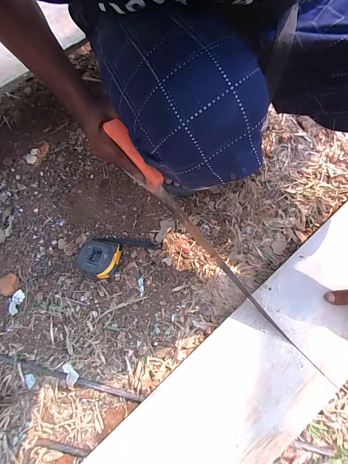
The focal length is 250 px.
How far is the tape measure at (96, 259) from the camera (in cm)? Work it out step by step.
Opposite edges: (78, 253), (118, 264)
True span ≈ 8.3 cm
Span in pixels = sqrt((118 - 78)^2 + (264 - 253)^2) = 41 px
Distance from the camera = focal length * true span / span in pixels = 250 * 8.3 / 41 = 50.6 cm
